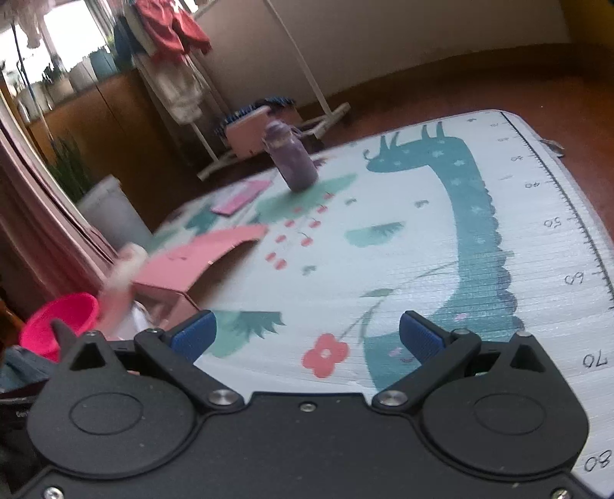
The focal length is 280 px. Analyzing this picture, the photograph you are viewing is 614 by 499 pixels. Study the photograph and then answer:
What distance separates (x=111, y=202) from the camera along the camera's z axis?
3.383 ft

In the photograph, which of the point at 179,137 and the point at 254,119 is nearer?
the point at 254,119

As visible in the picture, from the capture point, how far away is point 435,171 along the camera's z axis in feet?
1.609

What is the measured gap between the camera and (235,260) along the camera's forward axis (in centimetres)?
56.5

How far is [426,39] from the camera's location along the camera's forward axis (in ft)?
3.380

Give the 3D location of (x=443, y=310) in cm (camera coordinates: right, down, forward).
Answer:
(14.8, 6.8, 28.1)

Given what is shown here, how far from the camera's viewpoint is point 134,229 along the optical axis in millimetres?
1138

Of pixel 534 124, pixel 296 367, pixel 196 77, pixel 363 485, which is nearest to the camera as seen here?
pixel 363 485

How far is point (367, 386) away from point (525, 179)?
0.400 meters

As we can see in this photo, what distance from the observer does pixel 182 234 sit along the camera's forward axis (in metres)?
0.841

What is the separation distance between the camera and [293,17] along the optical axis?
114.9 centimetres

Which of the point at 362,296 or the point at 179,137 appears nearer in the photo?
the point at 362,296

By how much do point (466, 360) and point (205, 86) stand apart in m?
1.788

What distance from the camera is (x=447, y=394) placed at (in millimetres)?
54

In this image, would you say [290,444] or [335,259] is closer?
[290,444]

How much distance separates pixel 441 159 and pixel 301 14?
4.109ft

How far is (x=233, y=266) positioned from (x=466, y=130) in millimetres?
609

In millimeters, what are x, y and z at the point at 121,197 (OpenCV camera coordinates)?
(-863, -234, 1115)

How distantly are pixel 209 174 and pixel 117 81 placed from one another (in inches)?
37.98

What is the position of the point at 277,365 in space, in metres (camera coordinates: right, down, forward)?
(-0.036, 0.143, 0.324)

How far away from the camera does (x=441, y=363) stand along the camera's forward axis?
0.067 meters

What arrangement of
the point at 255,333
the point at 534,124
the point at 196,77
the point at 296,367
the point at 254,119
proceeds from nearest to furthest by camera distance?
the point at 296,367 → the point at 255,333 → the point at 534,124 → the point at 254,119 → the point at 196,77

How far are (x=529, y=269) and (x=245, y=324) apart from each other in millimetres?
387
